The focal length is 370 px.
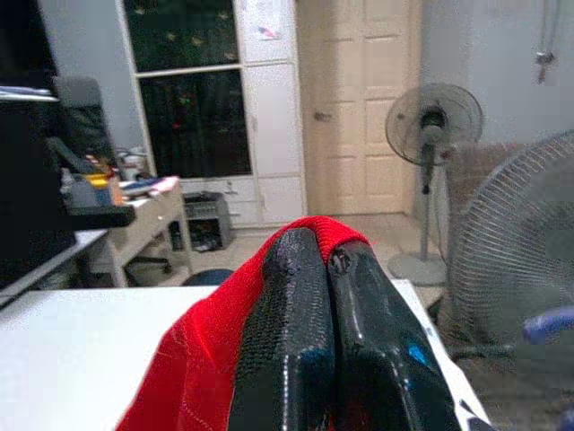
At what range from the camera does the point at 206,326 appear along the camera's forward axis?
0.337 ft

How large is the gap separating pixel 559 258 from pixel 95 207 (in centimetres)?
104.9

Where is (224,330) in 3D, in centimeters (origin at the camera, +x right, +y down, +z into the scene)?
(-1.7, 3.0, 9.8)

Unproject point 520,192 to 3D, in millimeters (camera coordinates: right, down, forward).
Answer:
(394, -45, 616)

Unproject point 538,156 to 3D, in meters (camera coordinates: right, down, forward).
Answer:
(0.417, -0.104, 0.603)

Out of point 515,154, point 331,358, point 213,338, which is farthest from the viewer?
point 515,154

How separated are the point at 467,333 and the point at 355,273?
0.841 meters

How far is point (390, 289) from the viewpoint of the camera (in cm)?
7.1

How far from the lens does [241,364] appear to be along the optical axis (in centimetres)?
6.2

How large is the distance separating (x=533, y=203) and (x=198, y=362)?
2.208 feet

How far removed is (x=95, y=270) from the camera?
1.003m

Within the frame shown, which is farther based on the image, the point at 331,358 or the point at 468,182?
the point at 468,182

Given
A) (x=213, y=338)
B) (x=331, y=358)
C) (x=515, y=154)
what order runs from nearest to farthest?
(x=331, y=358) → (x=213, y=338) → (x=515, y=154)

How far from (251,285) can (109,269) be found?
3.415 feet

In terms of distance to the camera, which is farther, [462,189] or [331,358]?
[462,189]

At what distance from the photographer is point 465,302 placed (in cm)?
73.7

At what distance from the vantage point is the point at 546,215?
1.974 ft

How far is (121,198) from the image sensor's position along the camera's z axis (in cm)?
111.2

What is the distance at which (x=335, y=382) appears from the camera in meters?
0.060

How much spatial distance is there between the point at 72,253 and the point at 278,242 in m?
0.919

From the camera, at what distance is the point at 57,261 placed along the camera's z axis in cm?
81.2

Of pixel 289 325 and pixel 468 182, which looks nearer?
pixel 289 325

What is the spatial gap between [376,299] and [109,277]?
1099 millimetres
